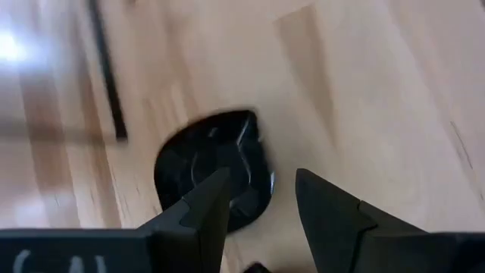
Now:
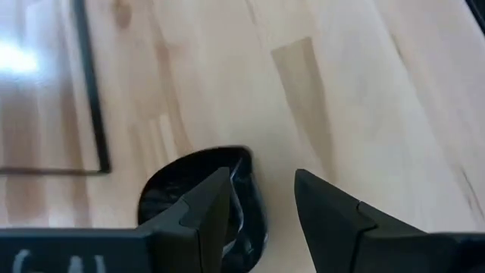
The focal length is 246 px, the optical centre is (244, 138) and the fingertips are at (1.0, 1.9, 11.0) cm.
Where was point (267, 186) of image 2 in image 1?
[272, 143]
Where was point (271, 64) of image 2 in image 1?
[274, 33]
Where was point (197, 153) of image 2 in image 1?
[207, 119]
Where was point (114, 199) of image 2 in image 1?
[131, 165]
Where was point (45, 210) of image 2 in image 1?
[69, 177]
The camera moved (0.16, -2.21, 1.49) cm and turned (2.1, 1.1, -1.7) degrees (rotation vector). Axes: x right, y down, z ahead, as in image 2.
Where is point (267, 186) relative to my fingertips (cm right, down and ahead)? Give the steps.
Match in image 1: (272, 143)
Lens distortion: small
Corrected for the turn = (272, 143) rotated by (-2.1, -1.1, 1.7) degrees = (267, 153)
Parallax in y = 153 - 186 = -33 px
Pixels from centre = 153 - 138 = 15 px
Depth = (focal length * move down - pixels from centre * move ahead) / parallax = (246 * (-2.21) - 15 * 1.49) / (-33) = (-543.66 - 22.35) / (-33) = -566.01 / (-33) = 17.2 cm
Right of the camera = (x - centre x) * depth / focal length = (267 - 244) * 17.2 / 246 = 1.6 cm
Down from the camera = (y - centre y) * depth / focal length = (186 - 138) * 17.2 / 246 = 3.4 cm
Offset = (right, down, depth) - fingertips = (1.6, 3.4, 17.2) - (1.0, 1.9, 11.0) = (0.6, 1.5, 6.2) cm
Between the fingers? no
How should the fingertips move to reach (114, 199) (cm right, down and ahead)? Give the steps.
Match in image 1: (131, 165)
Lens distortion: small
Corrected for the turn = (131, 165) rotated by (-2.1, -1.1, 1.7) degrees = (124, 171)
Parallax in y = 171 - 199 = -28 px
Pixels from centre = 171 - 138 = 33 px
Depth = (focal length * move down - pixels from centre * move ahead) / parallax = (246 * (-2.21) - 33 * 1.49) / (-28) = (-543.66 - 49.17) / (-28) = -592.83 / (-28) = 21.2 cm
Right of the camera = (x - centre x) * depth / focal length = (114 - 244) * 21.2 / 246 = -11.2 cm
Down from the camera = (y - centre y) * depth / focal length = (199 - 138) * 21.2 / 246 = 5.3 cm
Offset = (right, down, depth) - fingertips = (-11.2, 5.3, 21.2) - (1.0, 1.9, 11.0) = (-12.2, 3.4, 10.2) cm
Between the fingers? no
